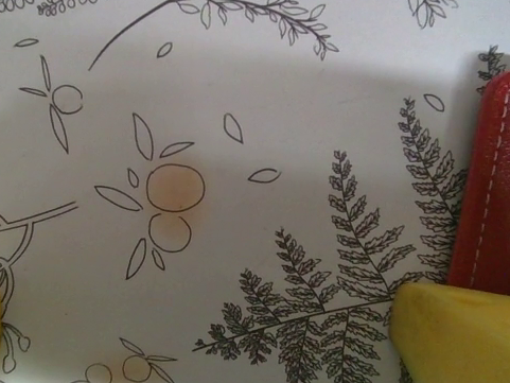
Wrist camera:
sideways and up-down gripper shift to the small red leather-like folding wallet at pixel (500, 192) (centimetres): right 6, up 3
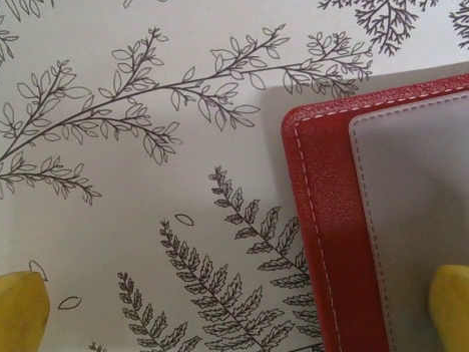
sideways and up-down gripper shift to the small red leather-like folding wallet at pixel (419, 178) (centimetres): right 4, up 2
